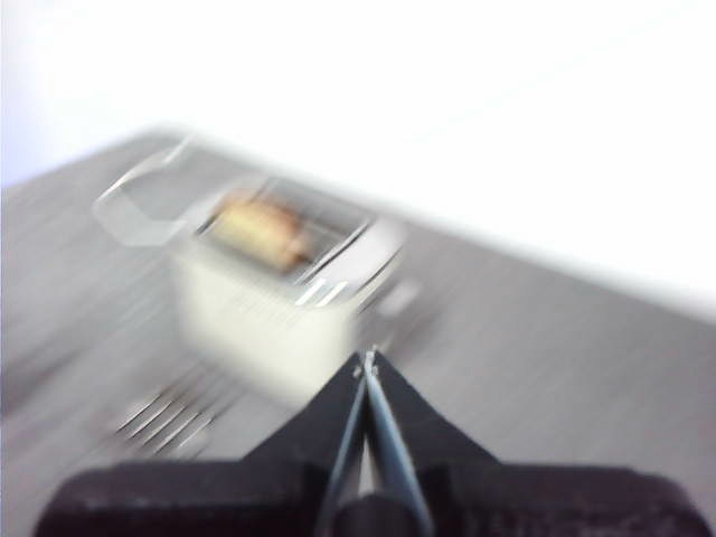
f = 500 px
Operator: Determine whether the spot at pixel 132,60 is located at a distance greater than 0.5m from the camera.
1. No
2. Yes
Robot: 2. Yes
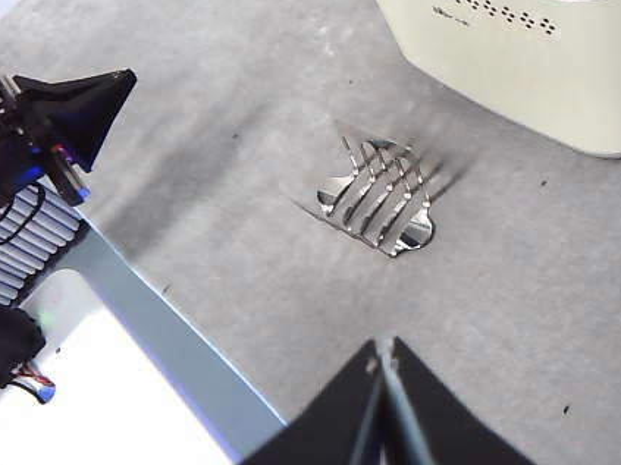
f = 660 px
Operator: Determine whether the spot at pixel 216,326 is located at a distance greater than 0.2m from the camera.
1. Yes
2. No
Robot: 1. Yes
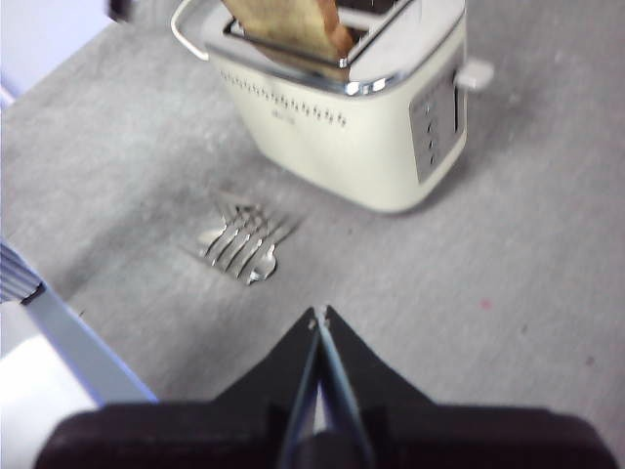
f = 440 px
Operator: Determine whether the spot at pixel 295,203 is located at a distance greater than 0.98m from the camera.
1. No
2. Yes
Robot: 1. No
